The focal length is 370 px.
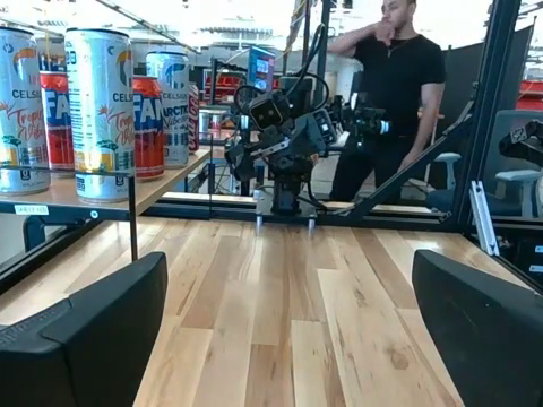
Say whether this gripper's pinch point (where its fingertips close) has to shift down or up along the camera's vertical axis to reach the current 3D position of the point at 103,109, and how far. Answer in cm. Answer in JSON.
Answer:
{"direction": "up", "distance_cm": 10.7}

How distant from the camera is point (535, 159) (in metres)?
0.741

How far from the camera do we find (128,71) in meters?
0.337

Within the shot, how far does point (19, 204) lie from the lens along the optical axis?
33.5 cm

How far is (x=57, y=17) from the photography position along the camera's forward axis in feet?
12.581

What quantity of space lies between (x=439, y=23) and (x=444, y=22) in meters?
0.037

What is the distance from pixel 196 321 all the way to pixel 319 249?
286 mm

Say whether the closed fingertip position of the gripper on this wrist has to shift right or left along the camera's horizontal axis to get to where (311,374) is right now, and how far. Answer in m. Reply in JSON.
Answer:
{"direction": "right", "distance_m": 0.033}

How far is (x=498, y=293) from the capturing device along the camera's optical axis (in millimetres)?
77

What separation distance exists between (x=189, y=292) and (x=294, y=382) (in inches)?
7.89

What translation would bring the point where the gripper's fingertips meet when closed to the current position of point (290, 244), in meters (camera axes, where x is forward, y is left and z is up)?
(0.549, -0.027, -0.054)

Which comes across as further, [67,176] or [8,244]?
[8,244]

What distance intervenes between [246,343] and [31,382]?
1.184ft

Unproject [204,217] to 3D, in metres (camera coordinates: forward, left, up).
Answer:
(0.773, 0.143, -0.030)

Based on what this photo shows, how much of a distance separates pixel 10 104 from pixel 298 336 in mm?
372

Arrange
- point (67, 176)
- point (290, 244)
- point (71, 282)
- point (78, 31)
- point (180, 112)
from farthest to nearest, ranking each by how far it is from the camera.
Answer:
point (290, 244)
point (180, 112)
point (71, 282)
point (67, 176)
point (78, 31)

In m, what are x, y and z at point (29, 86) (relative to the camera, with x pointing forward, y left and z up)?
(0.340, 0.231, 0.112)

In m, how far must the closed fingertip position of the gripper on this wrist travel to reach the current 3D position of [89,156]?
0.301

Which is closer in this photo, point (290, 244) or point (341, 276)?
point (341, 276)

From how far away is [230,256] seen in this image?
1.960ft

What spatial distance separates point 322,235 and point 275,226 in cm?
9.9

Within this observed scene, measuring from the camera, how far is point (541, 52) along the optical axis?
3581 millimetres

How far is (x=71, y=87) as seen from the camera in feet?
1.068

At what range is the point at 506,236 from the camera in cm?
74.7

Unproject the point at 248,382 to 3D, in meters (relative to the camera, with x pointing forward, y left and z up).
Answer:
(0.335, 0.022, -0.166)

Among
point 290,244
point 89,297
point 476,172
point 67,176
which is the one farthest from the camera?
point 476,172

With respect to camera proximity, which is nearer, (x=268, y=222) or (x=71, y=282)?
(x=71, y=282)
